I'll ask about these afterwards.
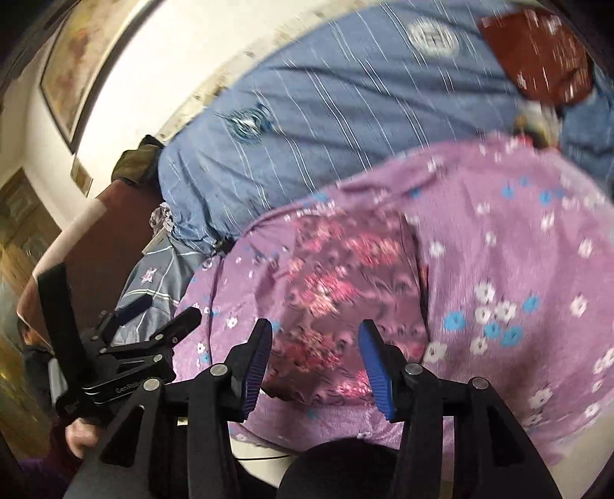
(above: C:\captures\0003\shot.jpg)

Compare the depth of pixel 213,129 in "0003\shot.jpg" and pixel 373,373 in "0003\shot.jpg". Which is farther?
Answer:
Pixel 213,129 in "0003\shot.jpg"
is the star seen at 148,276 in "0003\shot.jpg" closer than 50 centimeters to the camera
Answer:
Nope
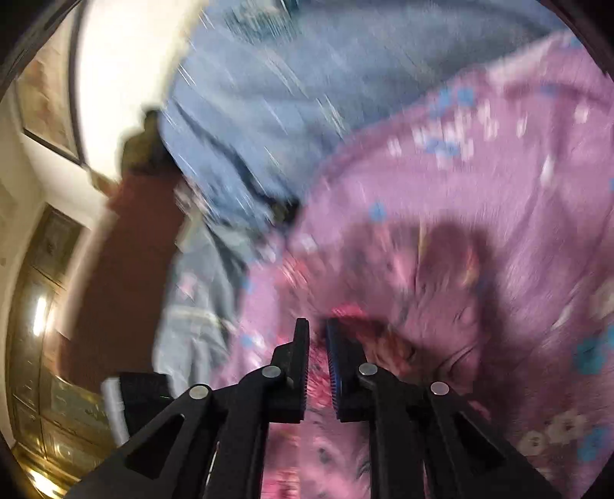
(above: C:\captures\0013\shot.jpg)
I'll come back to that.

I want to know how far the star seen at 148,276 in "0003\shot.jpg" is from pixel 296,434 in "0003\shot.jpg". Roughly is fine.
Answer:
71 centimeters
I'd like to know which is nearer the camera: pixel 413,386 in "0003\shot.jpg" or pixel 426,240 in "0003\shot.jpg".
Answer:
Pixel 413,386 in "0003\shot.jpg"
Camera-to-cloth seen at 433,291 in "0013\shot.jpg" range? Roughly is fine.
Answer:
15 centimeters
